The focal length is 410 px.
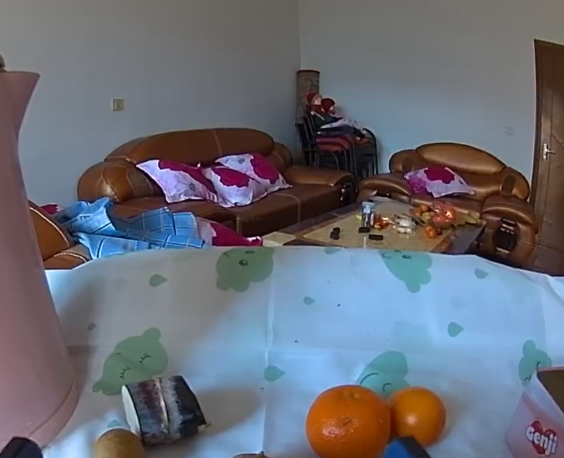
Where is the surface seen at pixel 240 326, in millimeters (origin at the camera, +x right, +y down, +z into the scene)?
(-29, 70, 288)

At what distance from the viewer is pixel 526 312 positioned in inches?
12.04

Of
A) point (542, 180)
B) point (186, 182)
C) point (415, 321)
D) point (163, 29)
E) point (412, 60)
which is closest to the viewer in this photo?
point (415, 321)

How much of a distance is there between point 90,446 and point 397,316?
235mm

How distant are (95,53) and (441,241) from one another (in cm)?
241.0

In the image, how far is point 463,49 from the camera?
3.738 meters

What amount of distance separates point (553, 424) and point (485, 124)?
4317 millimetres

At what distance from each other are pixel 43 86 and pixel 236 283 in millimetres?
2517

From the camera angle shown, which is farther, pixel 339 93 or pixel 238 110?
pixel 339 93

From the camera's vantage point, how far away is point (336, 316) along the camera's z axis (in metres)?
0.301

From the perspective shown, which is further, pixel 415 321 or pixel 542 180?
pixel 542 180

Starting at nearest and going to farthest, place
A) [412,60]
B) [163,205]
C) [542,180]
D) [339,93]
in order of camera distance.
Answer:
1. [163,205]
2. [542,180]
3. [412,60]
4. [339,93]

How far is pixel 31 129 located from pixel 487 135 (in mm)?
3984

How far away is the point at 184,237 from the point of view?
4.725 ft

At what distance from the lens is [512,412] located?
0.780ft

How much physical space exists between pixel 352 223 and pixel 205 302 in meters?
1.736

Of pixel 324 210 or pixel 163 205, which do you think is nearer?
pixel 163 205

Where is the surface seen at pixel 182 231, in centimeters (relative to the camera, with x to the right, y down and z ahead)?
(-35.6, 0.6, 146.4)

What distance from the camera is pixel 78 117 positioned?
240.9cm

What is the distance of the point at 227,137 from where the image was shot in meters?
3.316

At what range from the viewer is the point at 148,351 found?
27.5cm

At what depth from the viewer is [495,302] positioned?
31.0cm

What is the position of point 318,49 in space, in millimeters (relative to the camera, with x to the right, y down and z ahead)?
(490, -2120, 4508)
